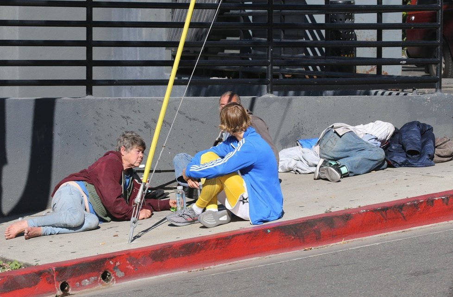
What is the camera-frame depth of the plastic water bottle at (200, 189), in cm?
1211.7
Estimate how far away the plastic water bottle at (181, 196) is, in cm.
1214.8
